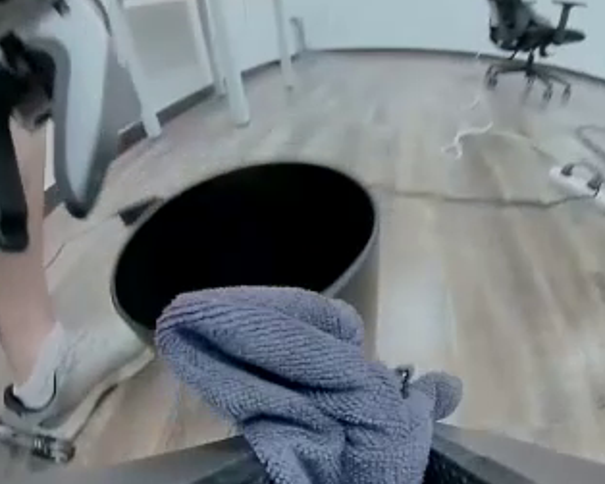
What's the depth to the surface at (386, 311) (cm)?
44.3 centimetres from the camera.
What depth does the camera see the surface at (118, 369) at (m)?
0.407 metres.
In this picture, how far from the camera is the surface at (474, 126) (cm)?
104.6 centimetres.
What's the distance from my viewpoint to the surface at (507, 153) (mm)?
838 millimetres.
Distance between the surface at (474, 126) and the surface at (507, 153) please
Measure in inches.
About 10.6 inches, straight-line.
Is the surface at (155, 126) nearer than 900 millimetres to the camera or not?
no
